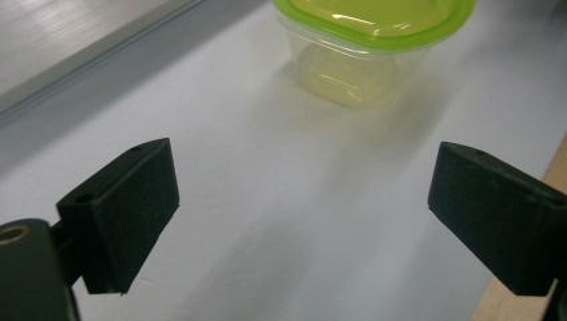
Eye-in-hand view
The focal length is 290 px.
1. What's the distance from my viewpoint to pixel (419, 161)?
0.169 m.
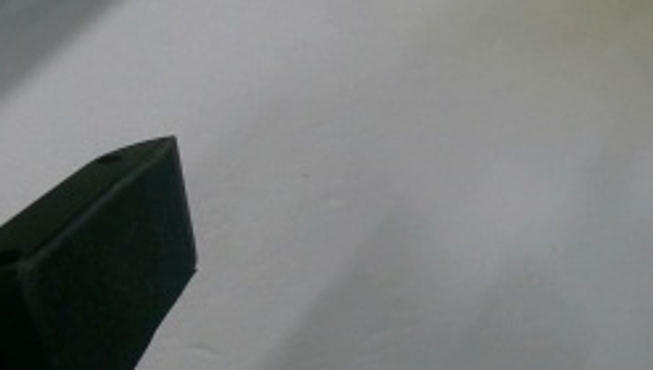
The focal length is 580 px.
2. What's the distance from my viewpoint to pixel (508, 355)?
0.117 m.
